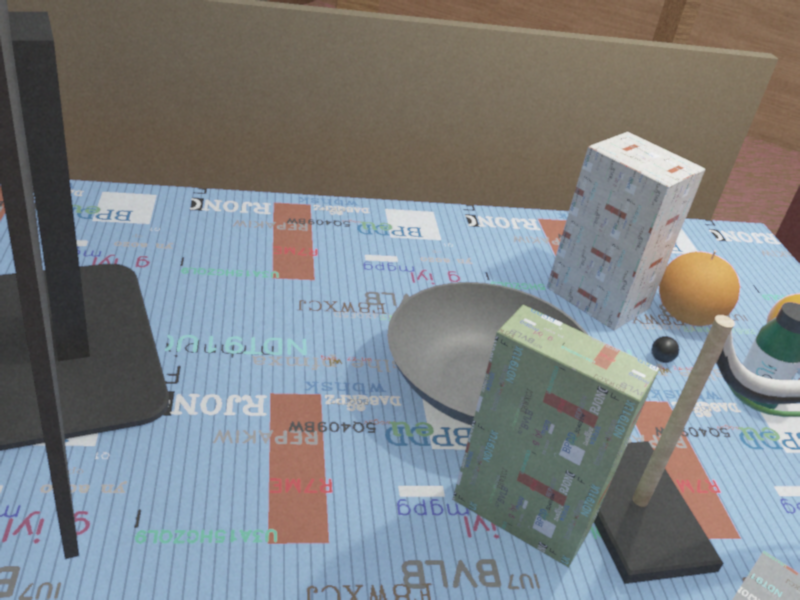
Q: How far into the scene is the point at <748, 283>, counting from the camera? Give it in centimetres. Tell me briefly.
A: 94.8 centimeters, roughly.
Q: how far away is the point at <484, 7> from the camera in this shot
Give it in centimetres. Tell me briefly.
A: 390.8 centimeters or so.
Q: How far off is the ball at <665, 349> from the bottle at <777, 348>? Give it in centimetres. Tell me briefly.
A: approx 10.0 centimeters
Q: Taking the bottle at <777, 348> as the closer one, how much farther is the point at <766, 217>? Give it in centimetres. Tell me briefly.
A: 225.6 centimeters farther.
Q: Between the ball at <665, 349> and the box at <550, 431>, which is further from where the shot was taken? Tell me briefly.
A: the ball
